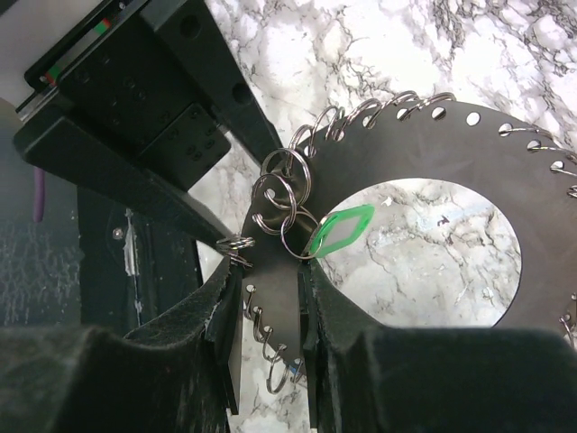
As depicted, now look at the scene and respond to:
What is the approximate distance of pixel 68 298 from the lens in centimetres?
34.6

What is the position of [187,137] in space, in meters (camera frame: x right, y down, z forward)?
(-0.050, -0.039, 0.169)

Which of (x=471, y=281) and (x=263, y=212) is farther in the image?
(x=471, y=281)

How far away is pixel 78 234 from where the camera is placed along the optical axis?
37.0 centimetres

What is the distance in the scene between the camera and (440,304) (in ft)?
0.849

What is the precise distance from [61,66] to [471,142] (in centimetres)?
14.6

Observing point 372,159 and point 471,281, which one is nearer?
point 372,159

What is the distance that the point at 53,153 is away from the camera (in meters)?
0.124

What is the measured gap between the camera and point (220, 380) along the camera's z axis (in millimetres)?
87

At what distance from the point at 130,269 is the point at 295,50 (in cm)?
28.6

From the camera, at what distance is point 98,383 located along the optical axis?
1.56 inches

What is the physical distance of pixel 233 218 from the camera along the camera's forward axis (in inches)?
13.02

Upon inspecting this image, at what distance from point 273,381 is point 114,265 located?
0.630ft

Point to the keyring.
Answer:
(433,162)

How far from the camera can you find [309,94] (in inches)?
14.09

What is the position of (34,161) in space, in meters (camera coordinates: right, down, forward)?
(-0.090, -0.020, 0.122)

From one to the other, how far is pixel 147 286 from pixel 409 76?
317 millimetres

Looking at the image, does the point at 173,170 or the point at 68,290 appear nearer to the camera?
the point at 173,170
